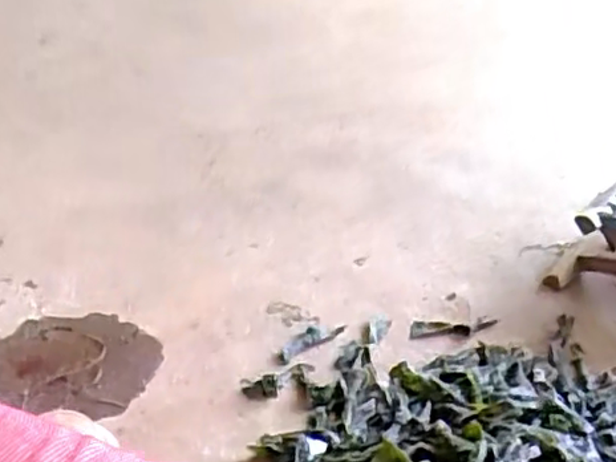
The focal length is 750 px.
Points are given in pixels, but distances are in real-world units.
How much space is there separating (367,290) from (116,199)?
40.9cm

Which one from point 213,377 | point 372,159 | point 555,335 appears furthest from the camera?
point 372,159

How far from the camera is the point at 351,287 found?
102.9 cm

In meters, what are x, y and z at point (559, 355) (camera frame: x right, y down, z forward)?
(0.315, 0.156, 0.932)

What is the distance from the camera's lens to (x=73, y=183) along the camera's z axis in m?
1.242

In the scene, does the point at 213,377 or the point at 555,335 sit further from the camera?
the point at 555,335

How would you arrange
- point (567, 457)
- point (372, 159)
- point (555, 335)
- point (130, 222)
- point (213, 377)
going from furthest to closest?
point (372, 159) → point (130, 222) → point (555, 335) → point (213, 377) → point (567, 457)

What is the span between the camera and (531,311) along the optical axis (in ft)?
3.270

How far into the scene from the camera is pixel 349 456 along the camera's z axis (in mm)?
757

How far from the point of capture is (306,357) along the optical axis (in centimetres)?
90.4

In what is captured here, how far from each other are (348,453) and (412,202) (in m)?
0.489

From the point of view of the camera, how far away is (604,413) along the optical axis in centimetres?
80.7

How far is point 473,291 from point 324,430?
330 millimetres

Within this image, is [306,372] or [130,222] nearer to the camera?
[306,372]

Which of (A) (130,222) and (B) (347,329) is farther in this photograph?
(A) (130,222)

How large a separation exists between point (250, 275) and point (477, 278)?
1.029 ft

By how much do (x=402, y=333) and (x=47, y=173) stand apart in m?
0.719

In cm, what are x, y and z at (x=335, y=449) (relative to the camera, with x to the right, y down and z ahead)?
(2.8, 22.4, 76.3)

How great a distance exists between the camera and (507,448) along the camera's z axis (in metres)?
0.684

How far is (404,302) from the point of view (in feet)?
3.275

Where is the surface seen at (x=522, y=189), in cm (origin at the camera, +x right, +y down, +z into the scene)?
(33.1, -6.4, 116.4)

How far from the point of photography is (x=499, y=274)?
104.5 centimetres

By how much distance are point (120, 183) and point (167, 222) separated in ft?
0.517
